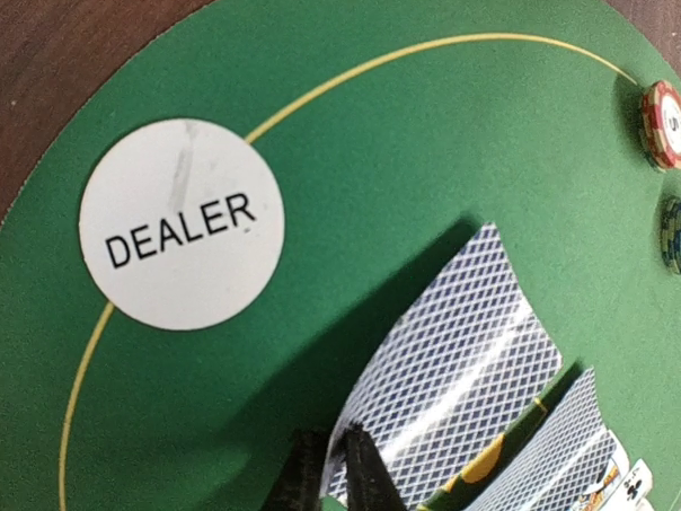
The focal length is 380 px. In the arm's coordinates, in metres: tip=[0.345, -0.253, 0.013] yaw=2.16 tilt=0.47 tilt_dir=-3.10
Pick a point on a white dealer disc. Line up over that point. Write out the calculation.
White dealer disc: pixel (183, 218)
Where the gripper would land: (332, 441)
Gap right in the picture ≈ -0.035 m
Gap up in the picture ≈ 0.061 m
Picture right, in the arm's axes = (cos(yaw), sin(yaw)) = (cos(2.16), sin(2.16)) = (-0.556, 0.831)
Picture up, in the arm's axes = (-sin(yaw), cos(yaw)) = (-0.831, -0.556)
Move = gap right × picture right + gap up × picture up = -0.035 × (-0.556, 0.831) + 0.061 × (-0.831, -0.556) = (-0.031, -0.063) m
Target = tip + move = (0.345, -0.253) + (-0.031, -0.063) = (0.314, -0.316) m
Distance to move = √((-0.031)² + (-0.063)²) = 0.070 m
Lined up already (within 0.02 m)? 0.070 ≥ 0.02, so no
